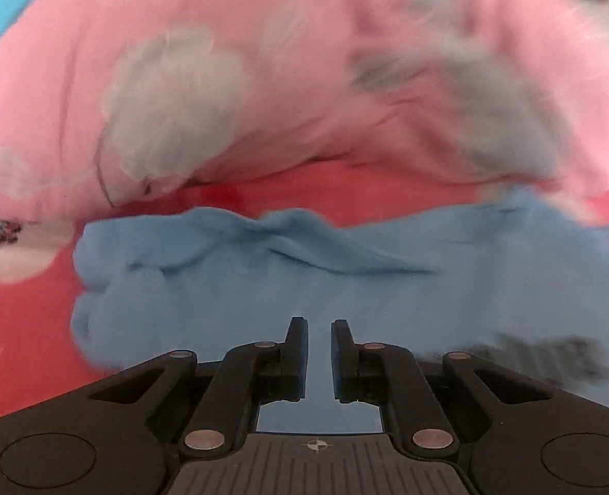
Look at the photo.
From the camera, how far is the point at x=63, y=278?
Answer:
~252 millimeters
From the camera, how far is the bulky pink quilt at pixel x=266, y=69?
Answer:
~237 millimeters
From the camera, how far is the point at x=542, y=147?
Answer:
~347 millimeters
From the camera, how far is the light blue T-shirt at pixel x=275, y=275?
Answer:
~275 millimeters
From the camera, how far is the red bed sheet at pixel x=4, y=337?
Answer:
~202 millimeters
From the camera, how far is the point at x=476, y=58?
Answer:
~318 millimeters
